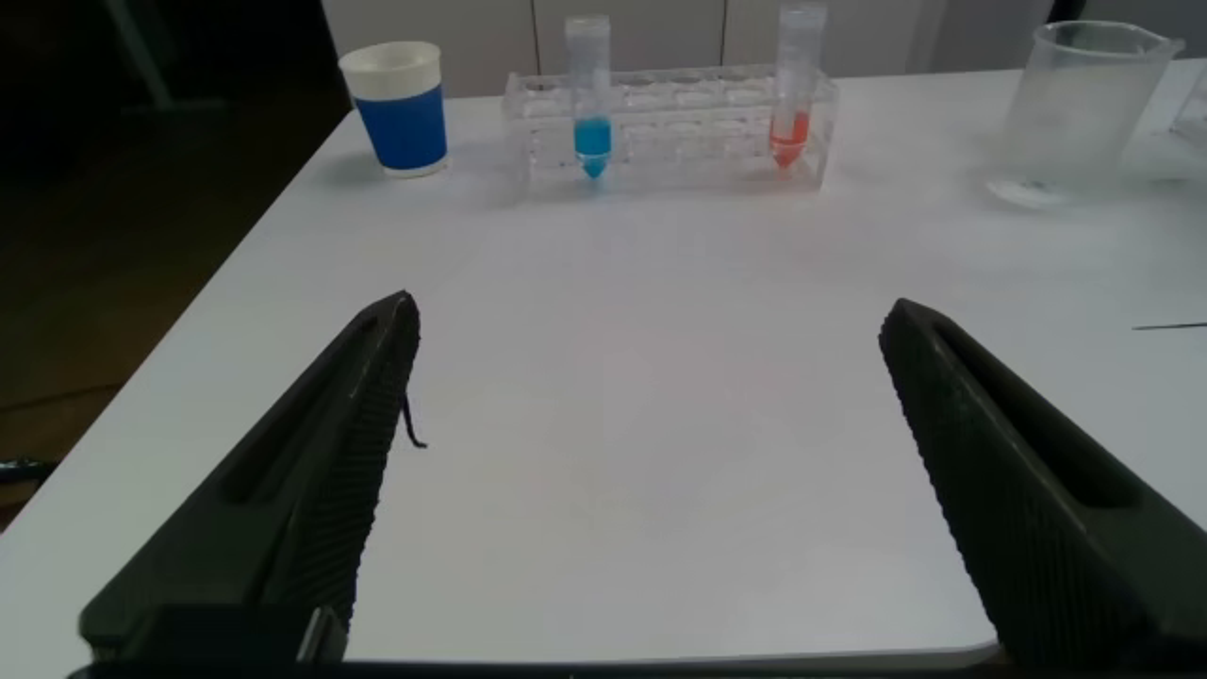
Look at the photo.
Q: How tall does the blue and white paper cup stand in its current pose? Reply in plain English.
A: It's 90 mm tall.
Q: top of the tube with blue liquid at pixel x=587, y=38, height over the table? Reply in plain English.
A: Its top is 117 mm up.
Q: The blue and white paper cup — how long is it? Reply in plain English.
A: around 105 mm
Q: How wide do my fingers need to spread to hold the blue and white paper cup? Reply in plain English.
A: I'd put it at 63 mm.
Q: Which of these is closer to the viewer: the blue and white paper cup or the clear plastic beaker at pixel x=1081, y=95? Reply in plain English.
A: It's the clear plastic beaker.
